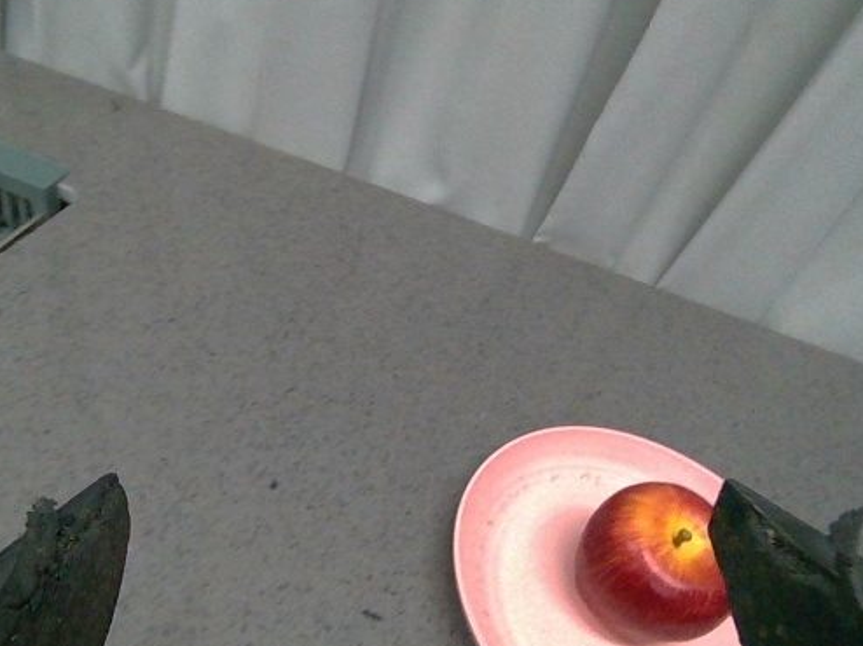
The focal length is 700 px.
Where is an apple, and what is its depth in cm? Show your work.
Pixel: (647, 566)
Opposite edges: (633, 486), (660, 639)
Size in pixels = sqrt((660 - 633)^2 + (639 - 486)^2) = 155 px
Physical size ≈ 7.6 cm
Depth = focal length * physical size / size in pixels = 700 * 7.6 / 155 = 34.3 cm
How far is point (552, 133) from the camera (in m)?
0.613
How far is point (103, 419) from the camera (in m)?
0.425
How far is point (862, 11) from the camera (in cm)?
48.7
